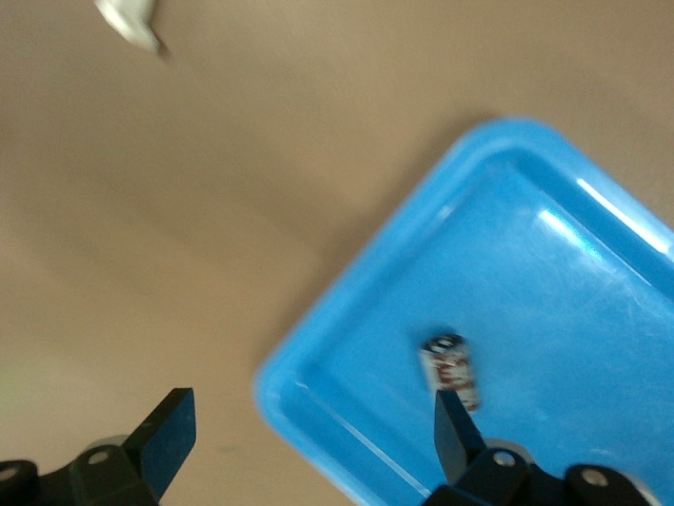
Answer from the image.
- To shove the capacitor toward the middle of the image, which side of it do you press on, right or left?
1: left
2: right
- 2
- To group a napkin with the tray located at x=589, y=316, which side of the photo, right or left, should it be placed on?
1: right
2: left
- 1
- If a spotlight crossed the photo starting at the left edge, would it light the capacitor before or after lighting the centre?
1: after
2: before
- 1
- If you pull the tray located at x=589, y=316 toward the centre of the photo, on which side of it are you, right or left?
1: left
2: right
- 1
